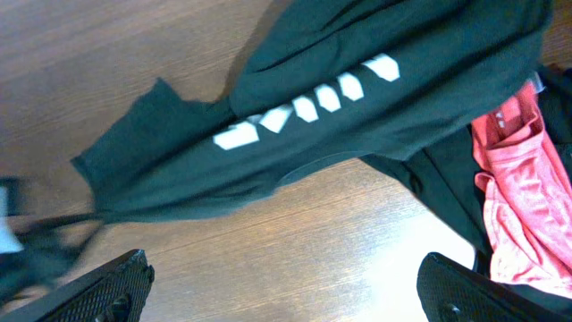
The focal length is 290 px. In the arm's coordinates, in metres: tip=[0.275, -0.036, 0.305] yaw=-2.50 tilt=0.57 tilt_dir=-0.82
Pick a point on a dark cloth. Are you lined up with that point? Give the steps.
Dark cloth: pixel (164, 175)
Going straight down, the gripper lands at: (300, 216)
Error right in the picture ≈ -0.187 m
Error up in the picture ≈ 0.054 m
Picture right, in the arm's axes = (cos(yaw), sin(yaw)) = (cos(-2.50), sin(-2.50)) = (-0.801, -0.598)
Picture up, in the arm's axes = (-sin(yaw), cos(yaw)) = (0.598, -0.801)
Move = error right · picture right + error up · picture up = -0.187 · (-0.801, -0.598) + 0.054 · (0.598, -0.801) = (0.182, 0.069) m
New position = tip + move = (0.275, -0.036) + (0.182, 0.069) = (0.457, 0.033) m
Distance to move = √(0.182² + 0.069²) = 0.195 m
Lined up (within 0.02 m)? 0.195 ≥ 0.02, so no
